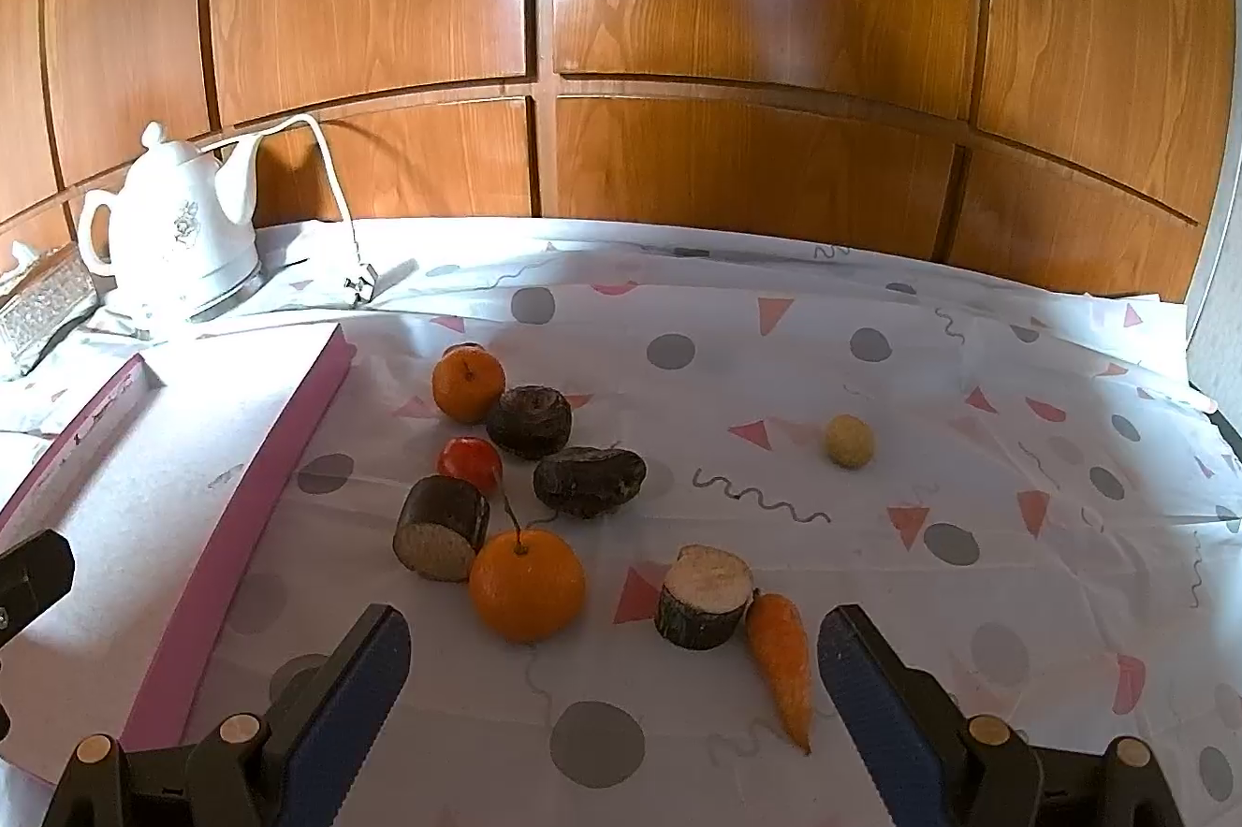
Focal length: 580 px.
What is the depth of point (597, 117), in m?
0.45
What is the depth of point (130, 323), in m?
0.45
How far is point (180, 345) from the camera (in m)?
0.32
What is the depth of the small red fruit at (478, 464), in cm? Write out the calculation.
Actual size: about 3.0 cm
Opposite edges: (444, 446), (502, 476)
Size in the image = sqrt((502 - 444)^2 + (476 - 446)^2) = 65 px
Distance from the camera = focal length * actual size / size in the image = 580 * 3.0 / 65 = 26.8 cm
